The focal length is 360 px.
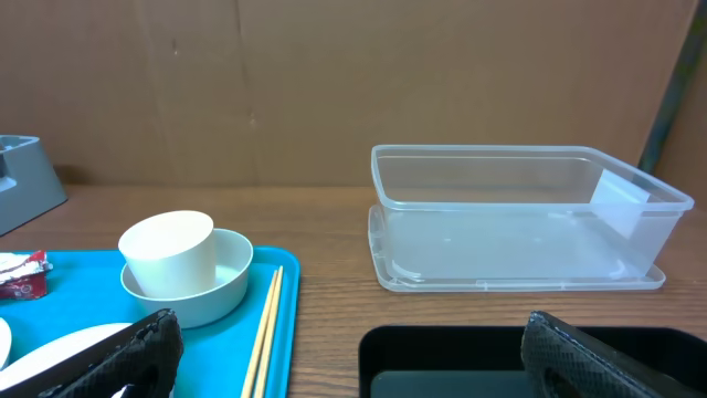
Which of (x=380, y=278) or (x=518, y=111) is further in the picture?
(x=518, y=111)

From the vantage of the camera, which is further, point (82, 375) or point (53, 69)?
point (53, 69)

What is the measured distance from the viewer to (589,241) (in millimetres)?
369

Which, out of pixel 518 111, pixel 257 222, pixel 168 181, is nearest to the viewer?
pixel 257 222

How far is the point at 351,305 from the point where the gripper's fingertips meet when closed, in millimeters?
282

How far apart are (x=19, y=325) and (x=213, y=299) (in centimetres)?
19.1

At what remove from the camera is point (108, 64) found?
0.549m

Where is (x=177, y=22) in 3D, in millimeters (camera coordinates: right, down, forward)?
(-254, -257, 523)

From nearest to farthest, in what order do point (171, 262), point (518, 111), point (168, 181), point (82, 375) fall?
point (82, 375), point (171, 262), point (518, 111), point (168, 181)

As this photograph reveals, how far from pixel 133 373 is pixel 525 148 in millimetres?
529

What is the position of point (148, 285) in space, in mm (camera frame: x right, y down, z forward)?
(-175, 76, 308)

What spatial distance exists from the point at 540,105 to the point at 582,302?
34.2 centimetres

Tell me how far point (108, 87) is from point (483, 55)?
0.590 metres

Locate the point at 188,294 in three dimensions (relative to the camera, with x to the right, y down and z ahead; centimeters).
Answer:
(-14.5, 8.7, 32.0)

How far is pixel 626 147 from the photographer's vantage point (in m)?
0.615

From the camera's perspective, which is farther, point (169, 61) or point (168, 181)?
point (168, 181)

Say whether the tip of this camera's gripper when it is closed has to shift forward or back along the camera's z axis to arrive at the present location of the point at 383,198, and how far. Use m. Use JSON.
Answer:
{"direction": "forward", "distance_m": 0.258}

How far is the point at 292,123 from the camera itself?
59.4 centimetres

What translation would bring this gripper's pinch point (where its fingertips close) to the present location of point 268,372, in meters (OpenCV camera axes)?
(-0.065, 0.106, 0.193)

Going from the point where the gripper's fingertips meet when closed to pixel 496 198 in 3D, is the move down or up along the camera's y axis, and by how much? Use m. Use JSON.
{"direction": "up", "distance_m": 0.034}

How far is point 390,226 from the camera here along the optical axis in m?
0.360

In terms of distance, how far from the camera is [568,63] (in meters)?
0.552

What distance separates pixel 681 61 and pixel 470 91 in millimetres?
348

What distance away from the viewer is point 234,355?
12.05 inches

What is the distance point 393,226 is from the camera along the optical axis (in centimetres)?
35.9

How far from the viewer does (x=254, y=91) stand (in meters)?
0.569

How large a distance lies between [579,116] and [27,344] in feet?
2.522
